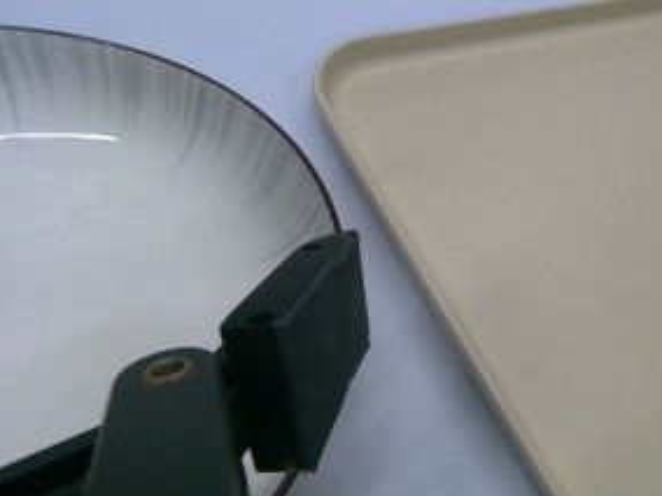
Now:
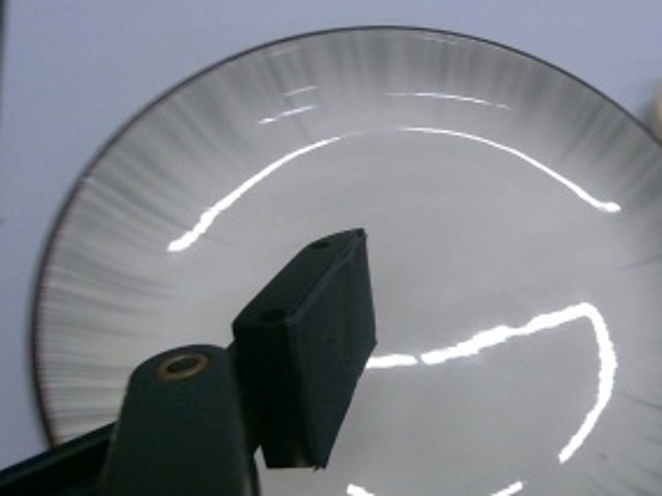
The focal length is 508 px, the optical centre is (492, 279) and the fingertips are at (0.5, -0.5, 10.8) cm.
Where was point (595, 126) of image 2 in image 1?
[207, 112]
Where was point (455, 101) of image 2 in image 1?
[35, 102]
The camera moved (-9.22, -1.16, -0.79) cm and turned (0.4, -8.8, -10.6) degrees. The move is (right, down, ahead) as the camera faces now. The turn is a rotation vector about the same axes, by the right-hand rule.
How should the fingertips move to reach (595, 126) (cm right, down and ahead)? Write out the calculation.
Same point in image 1: (207, 112)
Lens distortion: small
With the camera's turn undone = (207, 112) rotated by (-0.4, 8.8, 10.6) degrees = (334, 87)
Shift in x = 334 - 595 = -261 px
Pixels from centre = 334 - 492 = -158 px
Depth = (focal length * move right - pixels from centre * move ahead) / shift = (508 * (-9.22) - (-158) * (-0.79)) / (-261) = (-4683.76 - 124.82) / (-261) = -4808.58 / (-261) = 18.4 cm
Right of the camera = (x - centre x) * depth / focal length = (595 - 492) * 18.4 / 508 = 3.7 cm
Down from the camera = (y - centre y) * depth / focal length = (126 - 279) * 18.4 / 508 = -5.5 cm
Offset = (right, down, depth) - fingertips = (3.7, -5.5, 18.4) - (0.5, -0.5, 10.8) = (3.2, -5.0, 7.6) cm
Between the fingers? no
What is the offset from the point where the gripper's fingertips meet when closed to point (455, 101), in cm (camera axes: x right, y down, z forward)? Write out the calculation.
Same point in image 1: (35, 102)
Lens distortion: small
With the camera's turn undone = (35, 102) rotated by (-0.4, 8.8, 10.6) degrees = (194, 59)
Shift in x = 194 - 455 = -261 px
Pixels from centre = 194 - 492 = -298 px
Depth = (focal length * move right - pixels from centre * move ahead) / shift = (508 * (-9.22) - (-298) * (-0.79)) / (-261) = (-4683.76 - 235.42) / (-261) = -4919.18 / (-261) = 18.8 cm
Right of the camera = (x - centre x) * depth / focal length = (455 - 492) * 18.8 / 508 = -1.4 cm
Down from the camera = (y - centre y) * depth / focal length = (101 - 279) * 18.8 / 508 = -6.6 cm
Offset = (right, down, depth) - fingertips = (-1.4, -6.6, 18.8) - (0.5, -0.5, 10.8) = (-1.9, -6.1, 8.0) cm
Between the fingers? no
